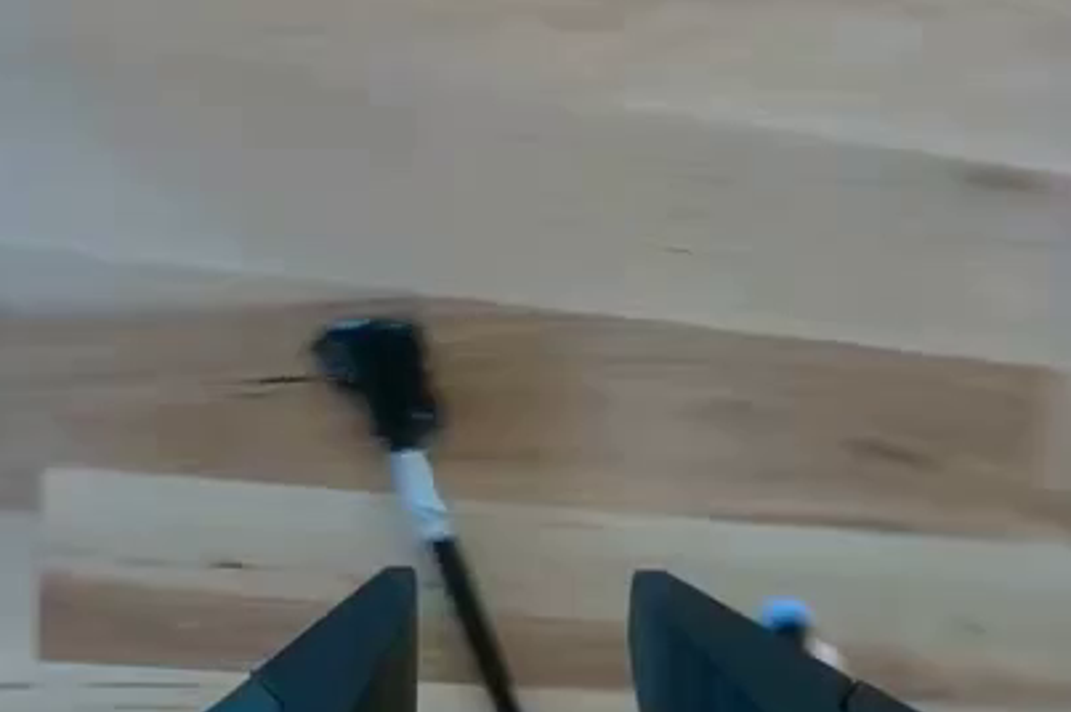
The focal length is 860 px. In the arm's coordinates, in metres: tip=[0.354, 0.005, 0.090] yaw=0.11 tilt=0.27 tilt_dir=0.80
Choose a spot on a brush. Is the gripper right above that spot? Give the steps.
Brush: pixel (442, 553)
Where the gripper would land: (429, 484)
Gap right in the picture: about 0.003 m
Gap up in the picture: about -0.016 m
Picture right, in the arm's axes = (cos(yaw), sin(yaw)) = (cos(0.11), sin(0.11)) = (0.994, 0.110)
Picture up, in the arm's axes = (-sin(yaw), cos(yaw)) = (-0.110, 0.994)
Move = gap right * picture right + gap up * picture up = 0.003 * (0.994, 0.110) + (-0.016) * (-0.110, 0.994) = (0.005, -0.016) m
Target = tip + move = (0.354, 0.005) + (0.005, -0.016) = (0.359, -0.011) m
Length of the move = sqrt(0.005^2 + (-0.016)^2) = 0.017 m
Lined up (within 0.02 m)? 0.017 < 0.02, so yes
